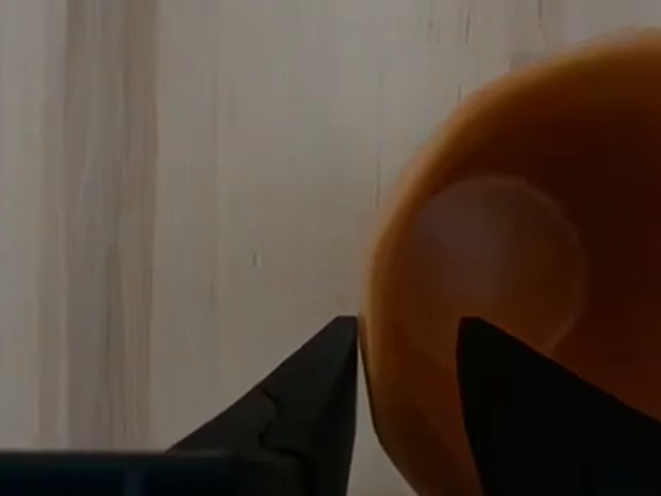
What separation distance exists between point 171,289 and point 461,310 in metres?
0.090

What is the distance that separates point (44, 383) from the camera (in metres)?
0.179

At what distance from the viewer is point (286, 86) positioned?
176 mm

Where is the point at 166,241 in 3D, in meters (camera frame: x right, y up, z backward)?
(-0.051, 0.002, -0.178)

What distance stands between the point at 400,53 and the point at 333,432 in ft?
0.445

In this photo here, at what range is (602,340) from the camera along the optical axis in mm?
157

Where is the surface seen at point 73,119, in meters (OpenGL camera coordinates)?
(-0.078, 0.039, -0.176)

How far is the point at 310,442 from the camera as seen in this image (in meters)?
0.061

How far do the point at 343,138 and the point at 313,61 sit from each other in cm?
2.5

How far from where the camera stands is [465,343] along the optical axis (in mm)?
95

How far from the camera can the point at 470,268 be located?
0.169m

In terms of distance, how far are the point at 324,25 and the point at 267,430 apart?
14.4 cm

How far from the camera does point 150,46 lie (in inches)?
6.92

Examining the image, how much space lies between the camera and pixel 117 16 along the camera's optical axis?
175 mm

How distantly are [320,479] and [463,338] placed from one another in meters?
0.042

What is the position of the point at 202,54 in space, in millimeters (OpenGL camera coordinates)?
(-39, 59, -176)

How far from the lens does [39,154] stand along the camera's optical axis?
17.7 cm
